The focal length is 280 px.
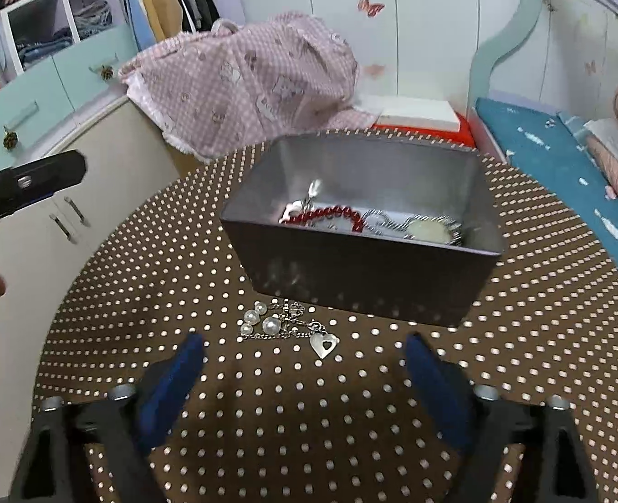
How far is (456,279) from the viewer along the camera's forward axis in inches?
4.71

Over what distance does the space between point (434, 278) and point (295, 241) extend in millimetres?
69

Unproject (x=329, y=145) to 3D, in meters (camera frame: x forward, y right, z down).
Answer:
(0.188, 0.014, -0.075)

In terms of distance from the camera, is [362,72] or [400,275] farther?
[362,72]

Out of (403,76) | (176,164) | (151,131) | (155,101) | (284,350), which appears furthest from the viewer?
(403,76)

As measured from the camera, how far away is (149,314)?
187 mm

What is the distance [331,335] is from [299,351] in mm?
21

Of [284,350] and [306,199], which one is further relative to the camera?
[306,199]

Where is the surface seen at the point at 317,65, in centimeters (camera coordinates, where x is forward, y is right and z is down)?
(90.4, 3.4, -70.9)

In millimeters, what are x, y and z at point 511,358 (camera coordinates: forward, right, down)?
(129, 124, 64)

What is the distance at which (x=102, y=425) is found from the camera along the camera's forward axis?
1.95 inches

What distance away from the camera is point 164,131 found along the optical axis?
0.81 metres

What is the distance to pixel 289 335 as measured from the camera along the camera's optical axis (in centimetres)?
16.5

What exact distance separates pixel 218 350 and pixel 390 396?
0.350ft

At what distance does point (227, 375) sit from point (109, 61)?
1119 millimetres

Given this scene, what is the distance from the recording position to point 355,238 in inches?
4.76

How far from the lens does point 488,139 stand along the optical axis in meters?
0.90

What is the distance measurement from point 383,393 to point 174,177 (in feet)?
3.72

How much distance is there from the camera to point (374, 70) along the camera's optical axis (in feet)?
3.82

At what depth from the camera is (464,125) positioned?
1089 mm

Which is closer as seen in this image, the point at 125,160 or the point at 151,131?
the point at 125,160

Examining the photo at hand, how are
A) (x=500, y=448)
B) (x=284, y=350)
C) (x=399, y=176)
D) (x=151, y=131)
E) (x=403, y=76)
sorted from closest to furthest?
(x=500, y=448)
(x=284, y=350)
(x=399, y=176)
(x=151, y=131)
(x=403, y=76)

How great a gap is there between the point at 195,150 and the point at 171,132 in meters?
0.11
